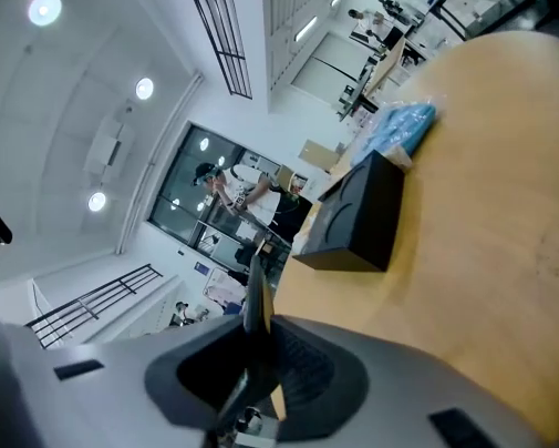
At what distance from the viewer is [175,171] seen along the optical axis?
14.338 ft

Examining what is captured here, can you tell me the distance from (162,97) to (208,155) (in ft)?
7.434

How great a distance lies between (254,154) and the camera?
14.761 ft

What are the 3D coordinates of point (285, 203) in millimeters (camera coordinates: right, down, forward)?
(49, -176, 1436)

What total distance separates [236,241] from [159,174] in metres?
2.998

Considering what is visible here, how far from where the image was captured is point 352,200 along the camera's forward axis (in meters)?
0.295

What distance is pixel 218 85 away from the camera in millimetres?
4113

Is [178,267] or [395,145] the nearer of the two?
[395,145]

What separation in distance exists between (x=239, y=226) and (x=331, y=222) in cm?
438.2

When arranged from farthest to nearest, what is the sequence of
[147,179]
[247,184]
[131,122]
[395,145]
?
[147,179] > [131,122] > [247,184] > [395,145]

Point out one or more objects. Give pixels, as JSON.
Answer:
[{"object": "calculator", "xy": [257, 285]}]

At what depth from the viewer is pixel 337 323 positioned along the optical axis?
10.71 inches

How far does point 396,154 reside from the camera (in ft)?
0.974

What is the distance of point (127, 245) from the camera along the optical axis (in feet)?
13.231

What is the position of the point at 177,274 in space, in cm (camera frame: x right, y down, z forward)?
(-297.9, 148.3, 423.2)

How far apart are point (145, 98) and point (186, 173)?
2338 mm

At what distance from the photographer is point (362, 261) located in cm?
24.6

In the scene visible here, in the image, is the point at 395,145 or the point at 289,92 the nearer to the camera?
the point at 395,145
